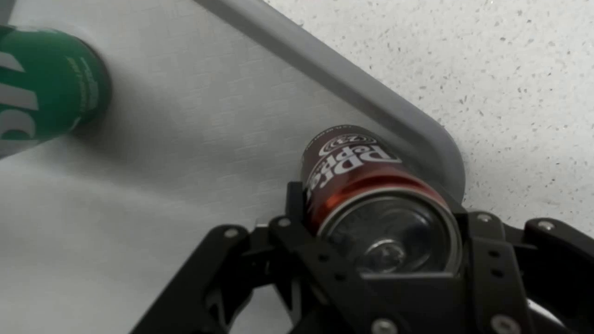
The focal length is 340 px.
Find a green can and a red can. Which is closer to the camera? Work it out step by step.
Green can: pixel (54, 78), depth ≈ 15.5 cm
Red can: pixel (378, 214), depth ≈ 12.9 cm
Depths: 12.9 < 15.5
Closer to the camera: red can
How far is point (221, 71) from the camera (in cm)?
20.0
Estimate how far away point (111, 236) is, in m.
0.236
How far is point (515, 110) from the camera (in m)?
0.213
